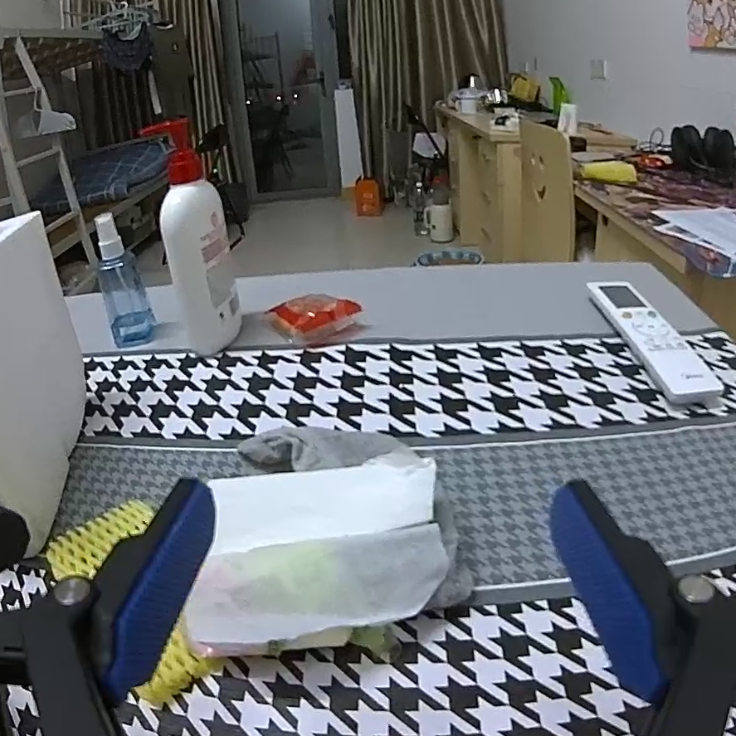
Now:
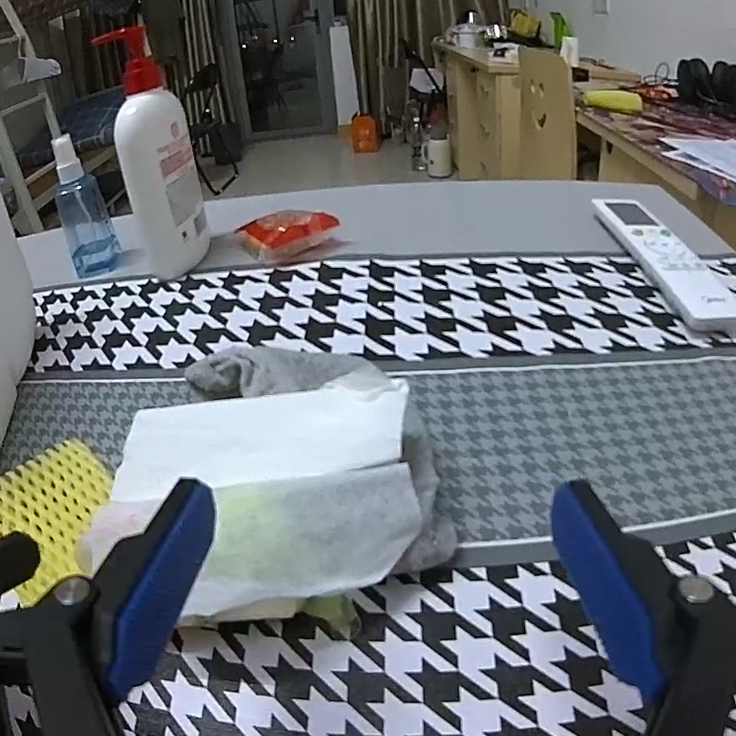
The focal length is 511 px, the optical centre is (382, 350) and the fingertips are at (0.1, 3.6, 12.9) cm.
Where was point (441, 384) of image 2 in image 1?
[456, 457]
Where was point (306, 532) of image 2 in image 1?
[359, 576]
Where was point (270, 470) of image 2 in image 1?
[327, 531]
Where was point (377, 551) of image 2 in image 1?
[414, 591]
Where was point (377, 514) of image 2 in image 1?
[413, 563]
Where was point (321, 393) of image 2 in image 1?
[365, 469]
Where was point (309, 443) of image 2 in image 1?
[358, 510]
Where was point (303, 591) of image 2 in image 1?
[357, 621]
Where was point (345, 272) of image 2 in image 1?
[368, 355]
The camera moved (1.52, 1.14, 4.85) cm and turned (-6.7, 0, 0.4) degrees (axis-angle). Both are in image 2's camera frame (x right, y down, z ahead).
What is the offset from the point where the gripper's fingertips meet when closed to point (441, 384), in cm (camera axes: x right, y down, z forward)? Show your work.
Match in image 1: (456, 457)
Lens distortion: too large to triangulate
Depth by eye ≈ 25.8 cm
Right of the camera = (x - centre x) · depth / focal length = (441 - 382) · 25.8 / 511 = 3.0 cm
Down from the camera = (y - centre y) · depth / focal length = (384 - 350) · 25.8 / 511 = 1.7 cm
From the fingertips = (right, down, depth) - fingertips = (3.0, 1.7, 25.8) - (0.1, 3.6, 12.9) = (2.9, -1.9, 12.9) cm
Between the fingers? no
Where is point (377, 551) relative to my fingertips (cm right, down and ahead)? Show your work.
Match in image 1: (414, 591)
Lens distortion: too large to triangulate
Depth by eye ≈ 15.1 cm
Right of the camera ≈ -0.1 cm
Down from the camera ≈ 6.3 cm
From the fingertips = (right, down, depth) - fingertips = (-0.1, 6.3, 15.1) - (0.1, 3.6, 12.9) = (-0.2, 2.7, 2.2) cm
Between the fingers? no
